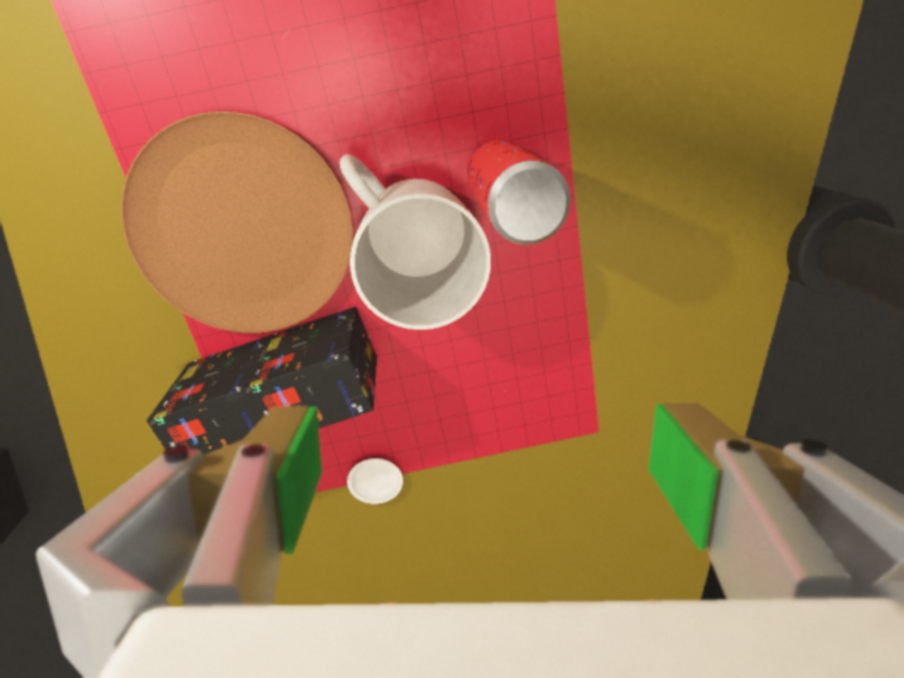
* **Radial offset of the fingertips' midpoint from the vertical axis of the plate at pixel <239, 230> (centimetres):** 15.4
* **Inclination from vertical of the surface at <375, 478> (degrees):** 90
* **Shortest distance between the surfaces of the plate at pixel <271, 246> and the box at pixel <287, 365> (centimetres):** 0.7
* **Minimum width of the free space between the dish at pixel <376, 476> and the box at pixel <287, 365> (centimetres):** 10.0
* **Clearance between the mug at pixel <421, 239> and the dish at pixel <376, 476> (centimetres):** 18.8
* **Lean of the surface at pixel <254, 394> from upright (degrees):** 89
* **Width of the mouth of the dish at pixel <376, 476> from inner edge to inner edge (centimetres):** 4.9
